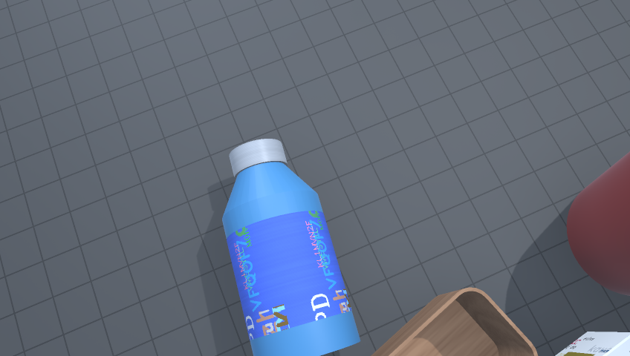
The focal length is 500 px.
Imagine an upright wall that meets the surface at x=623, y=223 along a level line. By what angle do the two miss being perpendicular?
84°.

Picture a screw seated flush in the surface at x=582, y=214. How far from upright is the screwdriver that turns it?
84°.

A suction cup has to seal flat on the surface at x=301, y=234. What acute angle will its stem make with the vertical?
25°.

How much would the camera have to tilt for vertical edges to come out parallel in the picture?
73°.

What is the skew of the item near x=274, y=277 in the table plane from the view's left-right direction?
74°.

